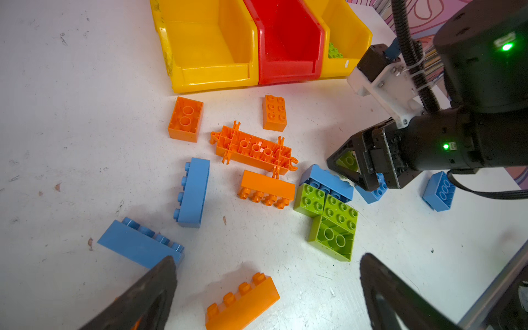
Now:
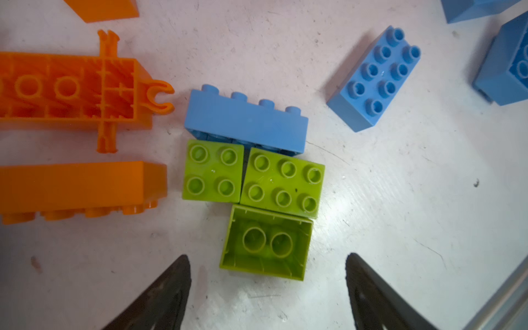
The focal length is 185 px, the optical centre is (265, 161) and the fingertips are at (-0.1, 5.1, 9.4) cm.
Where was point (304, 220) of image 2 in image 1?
[350, 232]
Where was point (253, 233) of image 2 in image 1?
[328, 231]
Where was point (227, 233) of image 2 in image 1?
[318, 227]
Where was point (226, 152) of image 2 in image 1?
[319, 191]
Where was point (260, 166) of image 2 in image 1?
[332, 201]
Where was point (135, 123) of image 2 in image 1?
[285, 170]
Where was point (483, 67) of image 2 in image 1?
[426, 190]
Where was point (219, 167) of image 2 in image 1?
[316, 197]
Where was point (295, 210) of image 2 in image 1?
[346, 226]
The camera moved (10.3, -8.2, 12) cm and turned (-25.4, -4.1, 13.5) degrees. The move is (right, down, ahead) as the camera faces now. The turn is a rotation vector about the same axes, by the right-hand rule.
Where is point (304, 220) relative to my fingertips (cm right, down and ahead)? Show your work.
Match in image 1: (350, 232)
Lens distortion: small
With the camera's turn undone = (350, 232) rotated by (25.4, 4.1, -13.5) degrees = (367, 126)
Disparity in y = 126 - 220 = -94 px
Pixels from centre = 126 - 161 = -35 px
Depth = (focal length * move down - pixels from centre * move ahead) / disparity = (185 * (-8.2) - (-35) * 12) / (-94) = (-1517 - (-420)) / (-94) = -1097 / (-94) = 11.7 cm
Right of the camera: about 2.4 cm
Down from the camera: about 3.5 cm
Offset = (right, down, depth) - fingertips = (2.4, 3.5, 11.7) - (-0.1, 5.1, 9.4) = (2.5, -1.6, 2.3) cm
Is that point where the fingertips would close? no
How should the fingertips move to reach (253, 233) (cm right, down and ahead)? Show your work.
Match in image 1: (328, 231)
Lens distortion: small
With the camera's turn undone = (328, 231) rotated by (25.4, 4.1, -13.5) degrees = (345, 130)
Disparity in y = 130 - 233 = -103 px
Pixels from centre = 130 - 161 = -31 px
Depth = (focal length * move down - pixels from centre * move ahead) / disparity = (185 * (-8.2) - (-31) * 12) / (-103) = (-1517 - (-372)) / (-103) = -1145 / (-103) = 11.1 cm
Right of the camera: about -0.8 cm
Down from the camera: about 4.1 cm
Offset = (right, down, depth) - fingertips = (-0.8, 4.1, 11.1) - (-0.1, 5.1, 9.4) = (-0.7, -1.0, 1.7) cm
Is that point where the fingertips would close? no
